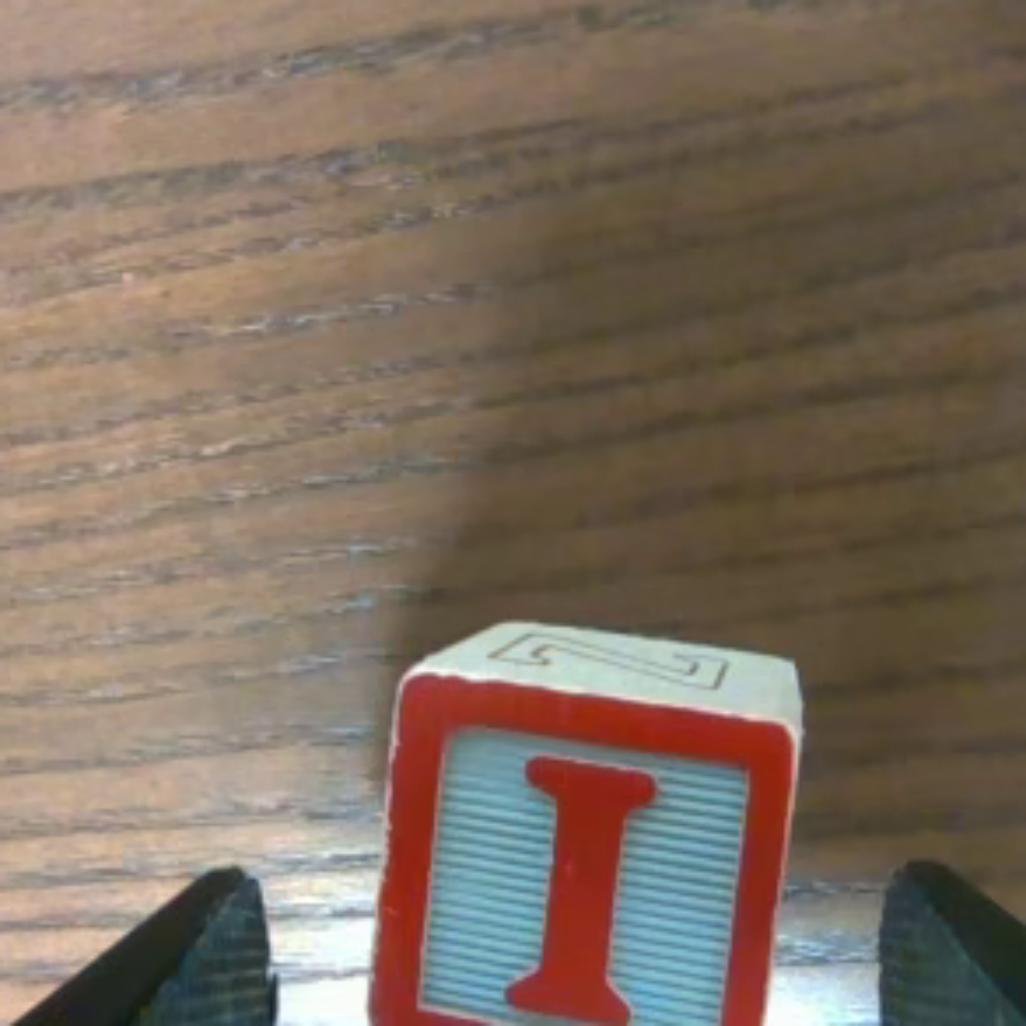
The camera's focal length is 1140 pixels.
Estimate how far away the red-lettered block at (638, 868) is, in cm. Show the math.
Actual size ≈ 2.7 cm
Endpoints: (391, 835), (779, 887)
Size in pixels = √((779 − 391)² + (887 − 835)²) = 391 px
Distance from the camera = focal length × actual size / size in pixels = 1140 × 2.7 / 391 = 7.9 cm
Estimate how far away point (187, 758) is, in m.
0.121
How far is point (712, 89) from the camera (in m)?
0.108
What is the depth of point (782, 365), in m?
0.108
